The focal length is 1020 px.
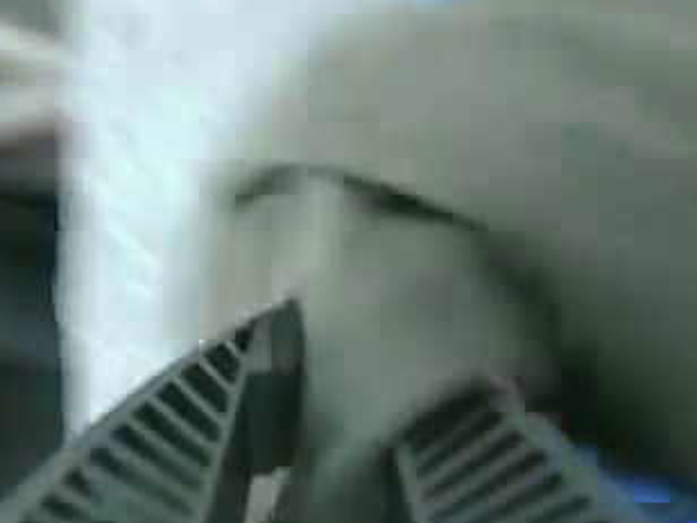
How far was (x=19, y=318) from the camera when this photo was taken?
54.7 cm

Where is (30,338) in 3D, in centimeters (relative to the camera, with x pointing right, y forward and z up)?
(-17.0, 56.1, -4.0)

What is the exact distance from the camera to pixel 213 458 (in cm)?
10.5

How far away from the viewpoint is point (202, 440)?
0.107m

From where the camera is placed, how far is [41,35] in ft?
3.428

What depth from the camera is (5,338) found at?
0.565 meters

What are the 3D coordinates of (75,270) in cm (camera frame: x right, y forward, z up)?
(-11.7, 44.3, -0.3)

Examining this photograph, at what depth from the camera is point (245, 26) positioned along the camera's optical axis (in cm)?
38.1

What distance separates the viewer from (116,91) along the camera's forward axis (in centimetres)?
42.6

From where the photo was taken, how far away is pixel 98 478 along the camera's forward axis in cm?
10.0

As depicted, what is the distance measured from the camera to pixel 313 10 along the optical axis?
0.361 meters
